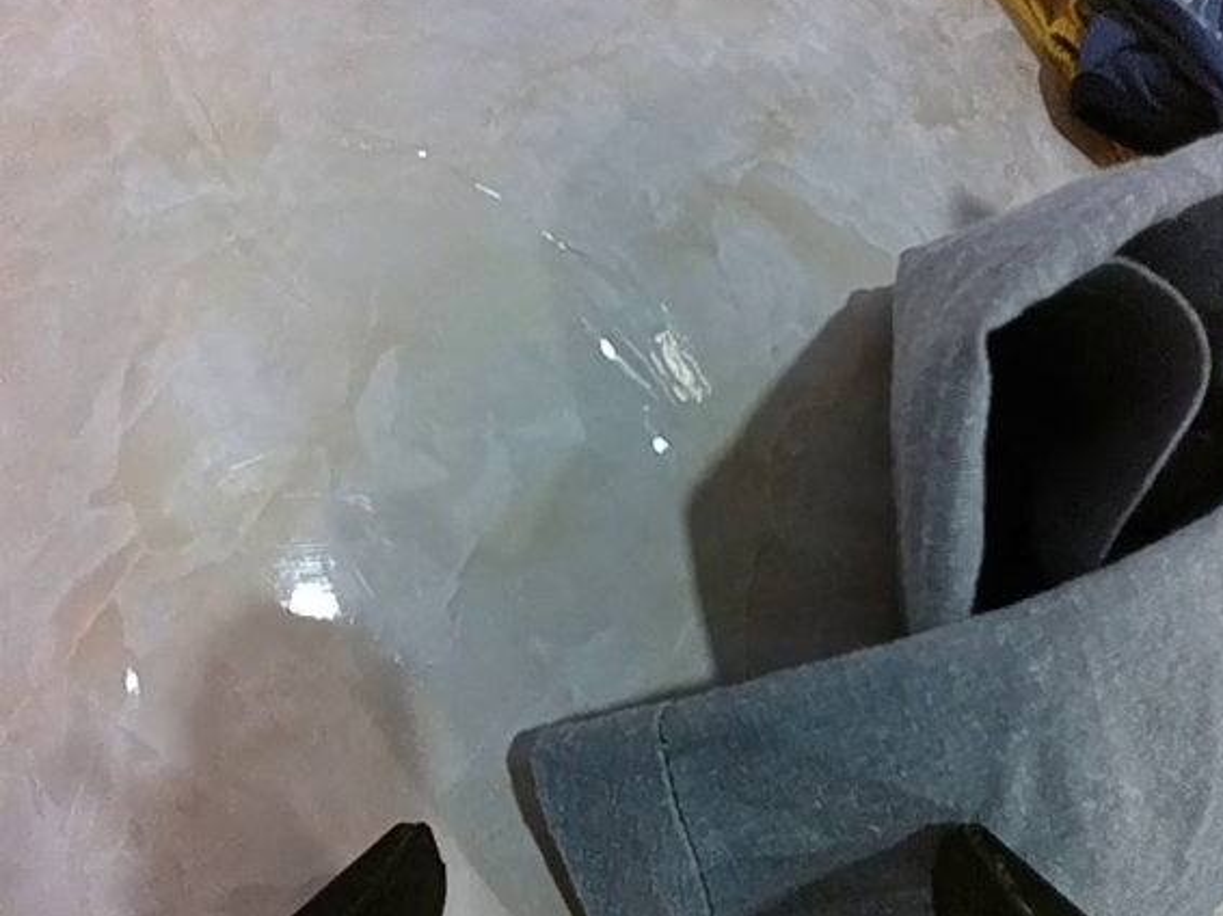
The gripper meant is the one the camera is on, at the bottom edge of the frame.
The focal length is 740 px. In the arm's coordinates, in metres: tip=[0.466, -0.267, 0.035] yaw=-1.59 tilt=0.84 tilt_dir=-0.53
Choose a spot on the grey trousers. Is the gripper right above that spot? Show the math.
Grey trousers: at (1131, 681)
Spot straight below the gripper: (630, 847)
Gap right in the image ≈ 0.054 m
Gap up in the image ≈ 0.024 m
Image right, in the arm's axes = (cos(yaw), sin(yaw)) = (cos(-1.59), sin(-1.59)) = (-0.019, -1.000)
Image up, in the arm's axes = (-sin(yaw), cos(yaw)) = (1.000, -0.019)
Move = gap right × image right + gap up × image up = 0.054 × (-0.019, -1.000) + 0.024 × (1.000, -0.019) = (0.023, -0.054) m
New position = tip + move = (0.466, -0.267) + (0.023, -0.054) = (0.489, -0.321) m
Length of the move = √(0.023² + (-0.054)²) = 0.059 m
Lined up (within 0.02 m)? 0.059 ≥ 0.02, so no
